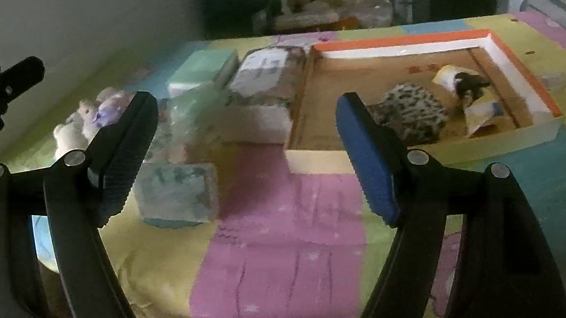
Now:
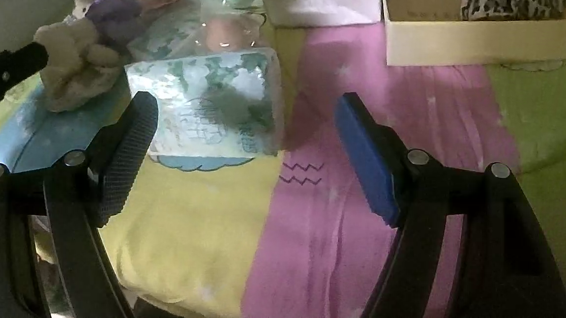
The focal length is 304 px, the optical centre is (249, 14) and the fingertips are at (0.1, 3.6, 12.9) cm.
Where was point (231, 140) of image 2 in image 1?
[187, 211]
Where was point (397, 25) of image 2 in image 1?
[292, 152]
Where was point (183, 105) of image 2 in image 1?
[160, 191]
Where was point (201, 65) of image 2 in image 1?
[170, 170]
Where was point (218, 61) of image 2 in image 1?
[180, 169]
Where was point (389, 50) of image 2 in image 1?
[289, 165]
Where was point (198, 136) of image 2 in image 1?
[169, 207]
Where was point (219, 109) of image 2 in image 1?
[179, 195]
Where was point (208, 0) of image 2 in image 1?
[176, 130]
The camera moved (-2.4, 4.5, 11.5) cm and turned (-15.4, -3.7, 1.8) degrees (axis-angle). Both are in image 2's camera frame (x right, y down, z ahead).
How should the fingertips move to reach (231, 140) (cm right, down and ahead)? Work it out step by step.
Same point in image 1: (187, 211)
Lens distortion: too large to triangulate
Depth ≈ 13.5 cm
Right of the camera ≈ -0.9 cm
Down from the camera ≈ 5.9 cm
Offset = (right, down, depth) - fingertips = (-0.9, 5.9, 13.5) - (0.1, 3.6, 12.9) = (-1.0, 2.3, 0.6) cm
Between the fingers? no
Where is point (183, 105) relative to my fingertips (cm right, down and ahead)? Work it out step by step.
Same point in image 1: (160, 191)
Lens distortion: too large to triangulate
Depth ≈ 13.7 cm
Right of the camera ≈ -3.1 cm
Down from the camera ≈ 4.3 cm
Offset = (right, down, depth) - fingertips = (-3.1, 4.3, 13.7) - (0.1, 3.6, 12.9) = (-3.2, 0.7, 0.8) cm
Between the fingers? maybe
